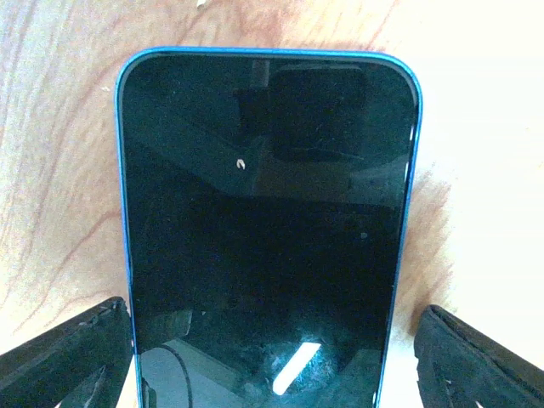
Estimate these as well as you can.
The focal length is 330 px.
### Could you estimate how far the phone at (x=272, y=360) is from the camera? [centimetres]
9.5 cm

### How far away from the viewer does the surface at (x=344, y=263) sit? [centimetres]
8.7 cm

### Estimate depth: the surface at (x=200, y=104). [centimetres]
7.8 cm

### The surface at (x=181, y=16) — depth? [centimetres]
7.9 cm

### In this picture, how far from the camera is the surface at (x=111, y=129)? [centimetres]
8.8 cm

